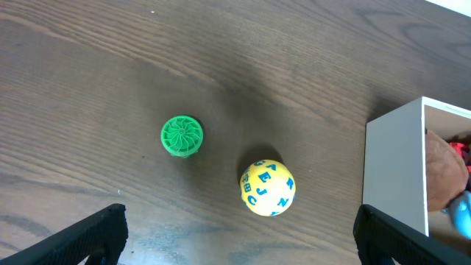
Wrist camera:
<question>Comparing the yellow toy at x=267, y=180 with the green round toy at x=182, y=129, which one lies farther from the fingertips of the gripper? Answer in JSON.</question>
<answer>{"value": "green round toy"}</answer>
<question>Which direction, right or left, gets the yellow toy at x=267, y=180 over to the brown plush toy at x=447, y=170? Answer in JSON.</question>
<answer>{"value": "right"}</answer>
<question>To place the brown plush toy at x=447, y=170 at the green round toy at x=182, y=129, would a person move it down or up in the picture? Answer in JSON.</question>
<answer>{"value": "up"}</answer>
